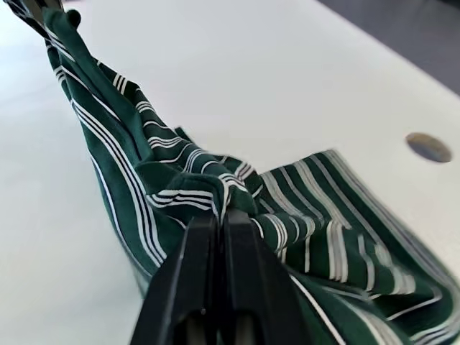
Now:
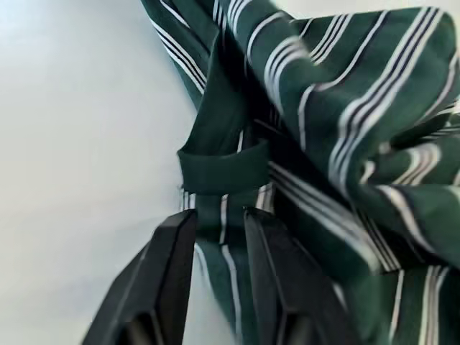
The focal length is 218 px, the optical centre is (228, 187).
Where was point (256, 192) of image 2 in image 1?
hidden
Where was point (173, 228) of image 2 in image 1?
on the gripper
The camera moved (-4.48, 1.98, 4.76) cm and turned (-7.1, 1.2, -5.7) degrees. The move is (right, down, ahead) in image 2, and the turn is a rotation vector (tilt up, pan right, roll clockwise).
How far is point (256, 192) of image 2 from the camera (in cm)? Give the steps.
Match in image 1: hidden, so can't triangulate
Depth ≈ 11.3 cm
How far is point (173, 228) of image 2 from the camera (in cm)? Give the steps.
Match in image 1: it moves with the camera, so can't triangulate
Depth ≈ 7.4 cm
